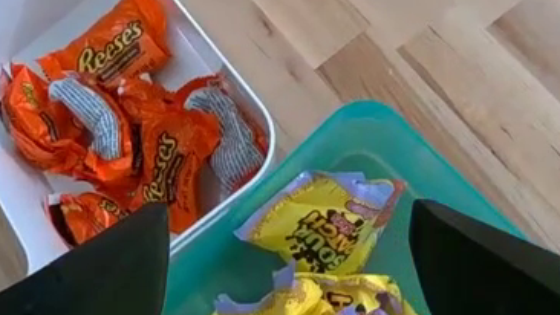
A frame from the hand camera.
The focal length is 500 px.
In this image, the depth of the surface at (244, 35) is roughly 0.308 meters.
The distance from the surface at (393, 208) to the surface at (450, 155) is 0.043 meters.
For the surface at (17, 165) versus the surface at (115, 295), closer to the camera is the surface at (115, 295).
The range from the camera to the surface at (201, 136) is 0.268 meters.
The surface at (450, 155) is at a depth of 0.280 meters.
